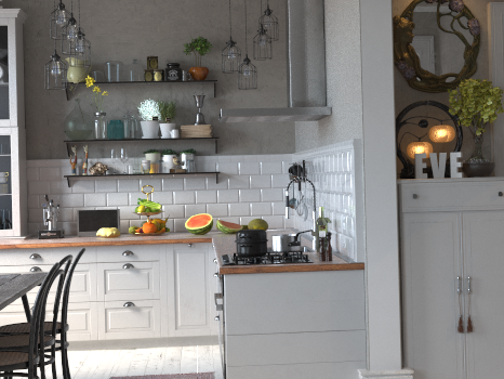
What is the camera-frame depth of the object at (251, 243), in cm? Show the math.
Opposite edges: (235, 242), (267, 242)
True span across the line of sight ≈ 17.8 cm
Span in the image = 267 − 235 = 32 px
Focal length ≈ 960 px
Depth = focal length × true span / span in the image = 960 × 17.8 / 32 = 534.0 cm
